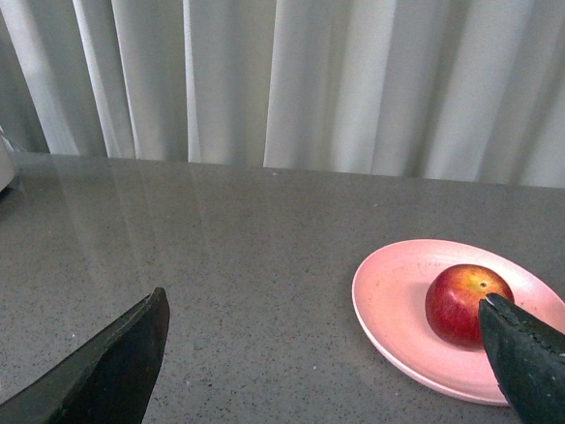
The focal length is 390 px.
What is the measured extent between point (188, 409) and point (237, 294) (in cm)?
14.7

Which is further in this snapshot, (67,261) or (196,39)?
(196,39)

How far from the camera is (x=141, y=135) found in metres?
0.749

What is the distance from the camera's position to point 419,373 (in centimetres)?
32.9

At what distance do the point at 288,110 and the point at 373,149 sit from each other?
169 mm

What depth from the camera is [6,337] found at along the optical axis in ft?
1.274

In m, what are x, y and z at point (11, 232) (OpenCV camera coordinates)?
(-0.395, 0.030, 0.558)

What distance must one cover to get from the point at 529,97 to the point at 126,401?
0.744 metres

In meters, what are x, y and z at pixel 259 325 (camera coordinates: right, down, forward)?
(-0.024, 0.120, 0.404)

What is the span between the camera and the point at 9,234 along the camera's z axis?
553 millimetres

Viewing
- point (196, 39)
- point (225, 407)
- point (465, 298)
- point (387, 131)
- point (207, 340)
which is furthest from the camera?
point (387, 131)

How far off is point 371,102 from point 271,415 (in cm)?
51.6

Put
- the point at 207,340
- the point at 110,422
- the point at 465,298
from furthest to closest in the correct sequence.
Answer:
the point at 207,340 > the point at 465,298 > the point at 110,422

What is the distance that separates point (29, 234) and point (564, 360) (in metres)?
0.638

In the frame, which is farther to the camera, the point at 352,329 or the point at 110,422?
the point at 352,329

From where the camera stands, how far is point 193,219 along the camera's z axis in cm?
59.2

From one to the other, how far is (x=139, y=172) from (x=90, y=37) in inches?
9.46

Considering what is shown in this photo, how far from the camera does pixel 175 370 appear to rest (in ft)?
1.163

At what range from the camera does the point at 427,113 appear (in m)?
0.678

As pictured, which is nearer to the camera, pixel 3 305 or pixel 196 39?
pixel 3 305

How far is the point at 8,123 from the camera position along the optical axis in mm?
792

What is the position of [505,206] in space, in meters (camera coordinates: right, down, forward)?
(0.369, -0.009, 0.632)

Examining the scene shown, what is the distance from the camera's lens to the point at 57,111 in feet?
2.455
